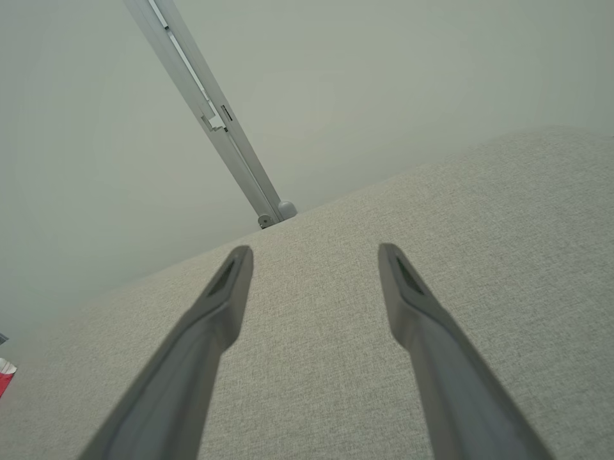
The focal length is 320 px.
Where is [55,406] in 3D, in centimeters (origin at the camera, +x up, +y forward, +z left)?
(-19.7, 33.7, 27.9)

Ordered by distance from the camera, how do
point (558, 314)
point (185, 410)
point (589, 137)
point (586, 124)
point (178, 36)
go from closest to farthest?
point (185, 410) < point (558, 314) < point (589, 137) < point (178, 36) < point (586, 124)

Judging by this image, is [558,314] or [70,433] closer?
[558,314]

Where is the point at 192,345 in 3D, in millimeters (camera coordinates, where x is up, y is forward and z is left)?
(-26, 71, 26)

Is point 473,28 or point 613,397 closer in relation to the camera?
point 613,397

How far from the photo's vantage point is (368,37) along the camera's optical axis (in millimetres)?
598

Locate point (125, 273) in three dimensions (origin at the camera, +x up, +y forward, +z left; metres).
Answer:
(-0.122, 0.861, 0.502)

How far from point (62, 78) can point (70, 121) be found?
0.270 feet

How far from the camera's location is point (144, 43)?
22.60 inches

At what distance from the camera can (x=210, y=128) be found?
0.672 meters

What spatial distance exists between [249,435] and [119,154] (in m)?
0.665

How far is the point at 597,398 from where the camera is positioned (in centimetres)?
17.1

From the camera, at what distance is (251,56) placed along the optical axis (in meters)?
0.607

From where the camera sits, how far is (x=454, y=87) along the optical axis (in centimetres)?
65.6

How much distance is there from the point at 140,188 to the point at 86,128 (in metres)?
0.163

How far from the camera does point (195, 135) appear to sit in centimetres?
67.4

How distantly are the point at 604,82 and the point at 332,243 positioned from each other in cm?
76.0

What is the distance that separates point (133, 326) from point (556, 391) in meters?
0.426

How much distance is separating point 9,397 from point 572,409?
593 mm

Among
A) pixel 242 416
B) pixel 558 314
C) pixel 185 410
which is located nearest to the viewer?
pixel 185 410

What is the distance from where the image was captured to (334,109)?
67.1 centimetres

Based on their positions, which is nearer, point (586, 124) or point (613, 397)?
point (613, 397)

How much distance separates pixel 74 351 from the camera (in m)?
0.411
